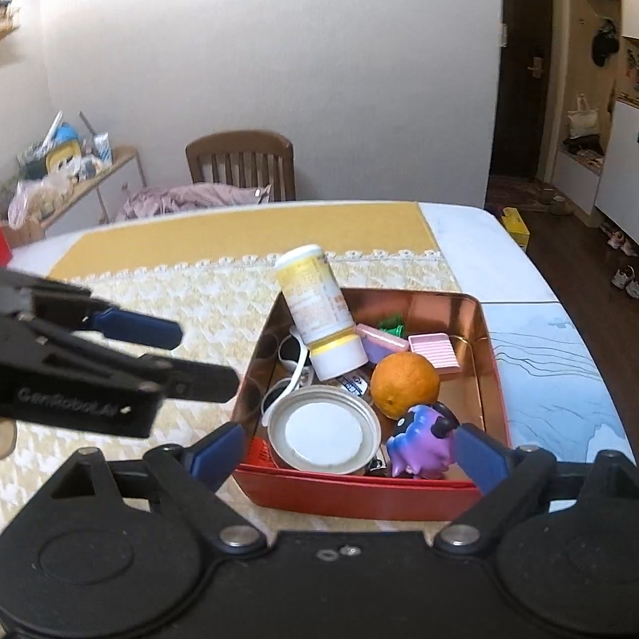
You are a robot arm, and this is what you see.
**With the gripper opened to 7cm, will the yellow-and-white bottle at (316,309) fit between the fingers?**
Yep.

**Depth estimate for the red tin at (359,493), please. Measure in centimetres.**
About 21cm.

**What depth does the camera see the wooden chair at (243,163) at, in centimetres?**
About 112cm.

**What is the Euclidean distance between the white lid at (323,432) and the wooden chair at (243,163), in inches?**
About 45in.

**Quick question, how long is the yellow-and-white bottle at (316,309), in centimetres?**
About 11cm.

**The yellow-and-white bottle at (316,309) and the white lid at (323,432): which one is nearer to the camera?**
The white lid.

